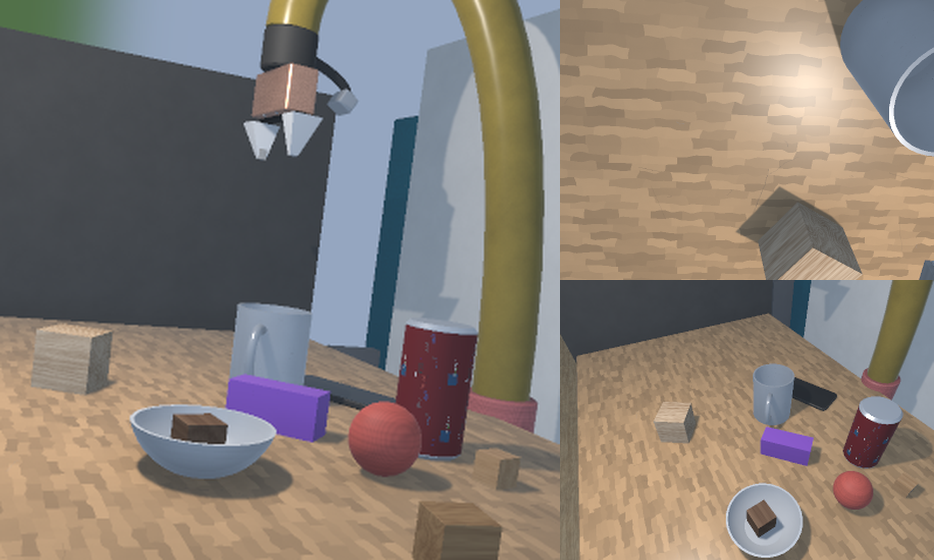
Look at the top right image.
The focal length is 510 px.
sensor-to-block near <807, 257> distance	0.440 metres.
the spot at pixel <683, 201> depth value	0.467 metres.
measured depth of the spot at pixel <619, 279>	0.511 metres.
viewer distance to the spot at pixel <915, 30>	0.318 metres.
